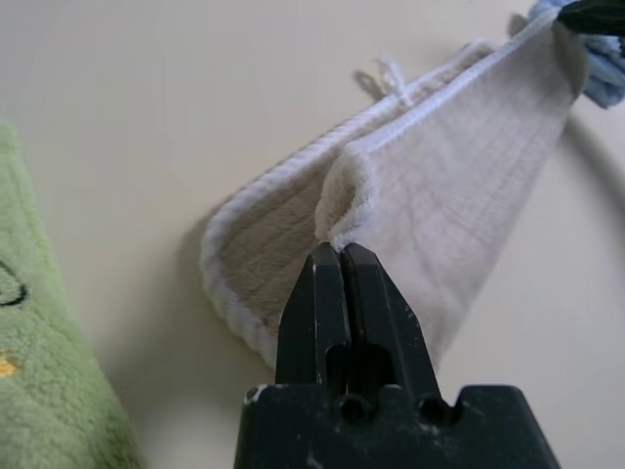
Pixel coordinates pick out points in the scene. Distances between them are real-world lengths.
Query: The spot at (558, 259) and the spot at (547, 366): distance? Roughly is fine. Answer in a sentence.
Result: The straight-line distance between the spot at (558, 259) and the spot at (547, 366) is 9 centimetres.
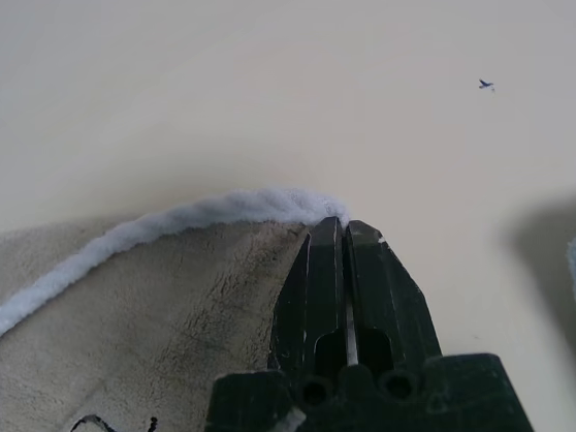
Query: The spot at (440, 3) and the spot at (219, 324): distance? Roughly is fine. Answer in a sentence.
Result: The straight-line distance between the spot at (440, 3) and the spot at (219, 324) is 19 centimetres.
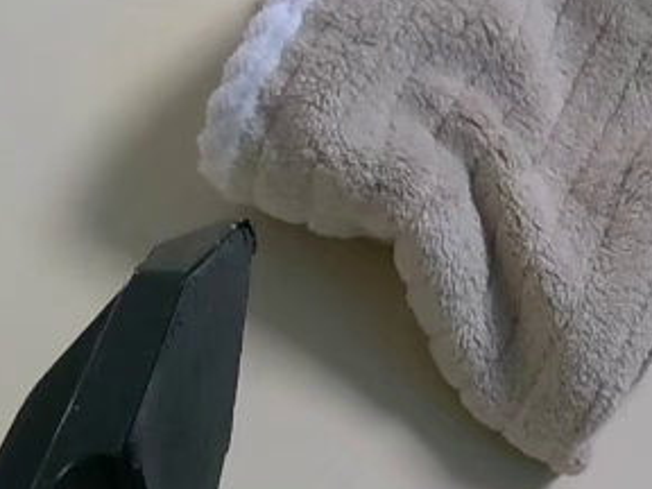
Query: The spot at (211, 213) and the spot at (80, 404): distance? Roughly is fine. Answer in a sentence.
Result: The straight-line distance between the spot at (211, 213) and the spot at (80, 404) is 14 centimetres.
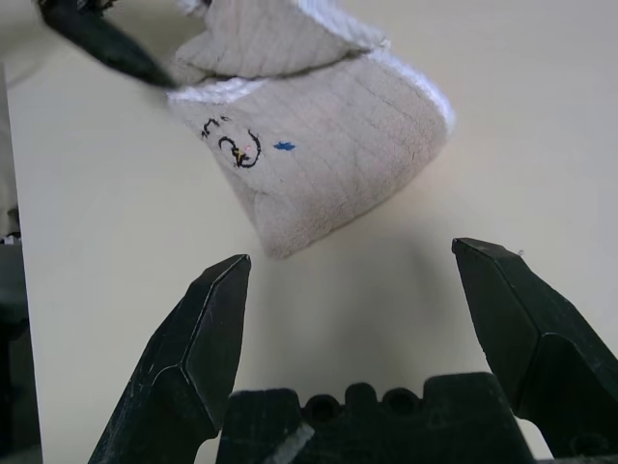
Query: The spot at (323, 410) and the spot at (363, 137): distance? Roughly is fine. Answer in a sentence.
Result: The straight-line distance between the spot at (323, 410) and the spot at (363, 137) is 15 centimetres.
